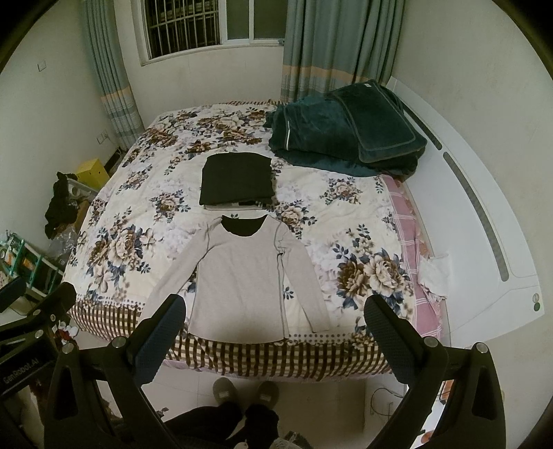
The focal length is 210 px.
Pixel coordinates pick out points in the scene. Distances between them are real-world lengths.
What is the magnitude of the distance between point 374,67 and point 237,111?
3.729 ft

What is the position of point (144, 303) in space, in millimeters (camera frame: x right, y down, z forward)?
(-463, 247, 633)

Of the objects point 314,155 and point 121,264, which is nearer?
point 121,264

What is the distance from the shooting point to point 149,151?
1.10m

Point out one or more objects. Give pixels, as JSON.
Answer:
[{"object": "white headboard", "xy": [484, 214]}]

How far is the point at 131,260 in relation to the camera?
71.7cm

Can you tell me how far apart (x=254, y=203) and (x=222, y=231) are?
0.558ft

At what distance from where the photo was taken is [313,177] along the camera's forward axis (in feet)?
3.25

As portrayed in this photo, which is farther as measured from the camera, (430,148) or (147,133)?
(147,133)

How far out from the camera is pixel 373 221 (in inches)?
34.20

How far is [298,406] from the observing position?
809mm

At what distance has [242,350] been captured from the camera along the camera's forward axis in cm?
57.9

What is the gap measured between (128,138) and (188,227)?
1.80 metres

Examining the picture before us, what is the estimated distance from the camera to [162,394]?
0.78 m

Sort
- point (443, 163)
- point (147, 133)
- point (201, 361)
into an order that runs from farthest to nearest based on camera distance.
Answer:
1. point (147, 133)
2. point (443, 163)
3. point (201, 361)

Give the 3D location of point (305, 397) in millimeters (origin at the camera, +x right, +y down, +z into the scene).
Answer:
(160, 826, 838)

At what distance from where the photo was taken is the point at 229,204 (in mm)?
879

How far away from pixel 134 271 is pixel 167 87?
1.72 meters
